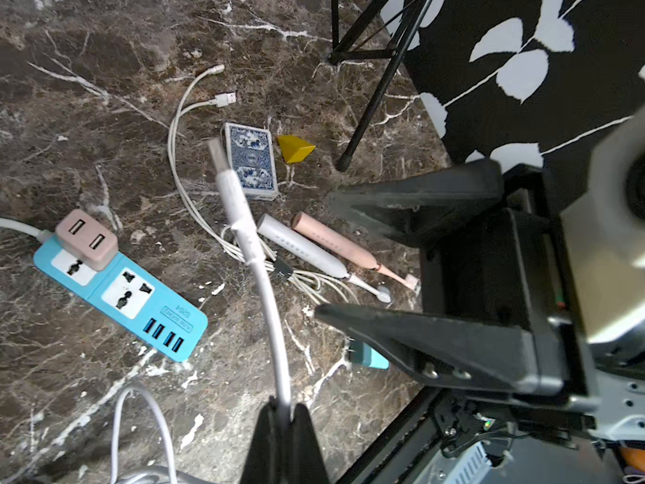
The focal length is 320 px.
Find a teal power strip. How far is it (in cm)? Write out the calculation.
Pixel: (119, 289)
Endpoints: (48, 239), (197, 342)
Size in the image = sqrt((197 - 48)**2 + (342 - 239)**2) = 181 px
Real size ~ 15.7 cm
Distance = focal length * real size / size in the image = 320 * 15.7 / 181 = 27.8 cm
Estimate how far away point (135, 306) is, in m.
0.295
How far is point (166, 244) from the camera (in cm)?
35.2
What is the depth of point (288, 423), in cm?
8.3
